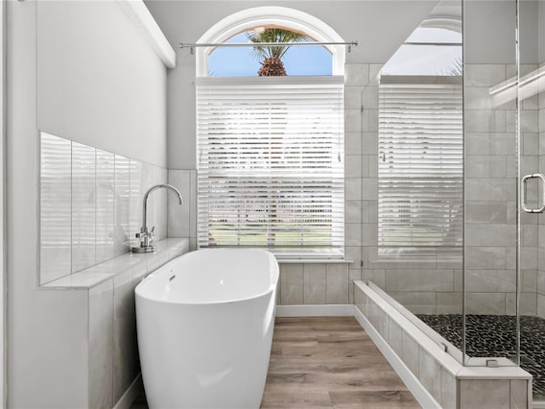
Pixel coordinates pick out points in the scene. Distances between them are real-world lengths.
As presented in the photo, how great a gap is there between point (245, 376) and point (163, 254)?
3.66 feet

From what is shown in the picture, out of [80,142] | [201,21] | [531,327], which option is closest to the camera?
[80,142]

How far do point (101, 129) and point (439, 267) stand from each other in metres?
2.09

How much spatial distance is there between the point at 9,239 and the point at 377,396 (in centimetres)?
191

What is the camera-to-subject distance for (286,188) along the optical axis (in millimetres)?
3232

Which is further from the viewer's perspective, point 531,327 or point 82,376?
point 531,327

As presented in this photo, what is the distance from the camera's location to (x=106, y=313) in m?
1.48

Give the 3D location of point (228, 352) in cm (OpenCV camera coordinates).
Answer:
(-18, 62, 145)

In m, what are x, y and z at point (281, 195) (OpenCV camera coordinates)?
(0.08, -0.09, 3.23)

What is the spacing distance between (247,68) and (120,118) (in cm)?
151

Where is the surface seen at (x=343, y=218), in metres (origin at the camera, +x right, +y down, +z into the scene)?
(0.66, 0.13, 3.22)

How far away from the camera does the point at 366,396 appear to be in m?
1.85

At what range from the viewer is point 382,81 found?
274 cm

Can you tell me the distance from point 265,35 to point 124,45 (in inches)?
60.4

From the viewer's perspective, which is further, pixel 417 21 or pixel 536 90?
pixel 417 21

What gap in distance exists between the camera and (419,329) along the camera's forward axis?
2022 millimetres

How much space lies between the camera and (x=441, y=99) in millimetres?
1946

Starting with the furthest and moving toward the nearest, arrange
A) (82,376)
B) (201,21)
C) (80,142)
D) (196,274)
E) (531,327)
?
(201,21), (196,274), (531,327), (80,142), (82,376)

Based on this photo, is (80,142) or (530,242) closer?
(80,142)

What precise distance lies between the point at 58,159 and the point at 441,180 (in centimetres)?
196

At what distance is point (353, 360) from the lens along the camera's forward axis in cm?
228

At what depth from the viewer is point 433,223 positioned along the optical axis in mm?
2058

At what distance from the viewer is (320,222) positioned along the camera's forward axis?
3.26 meters
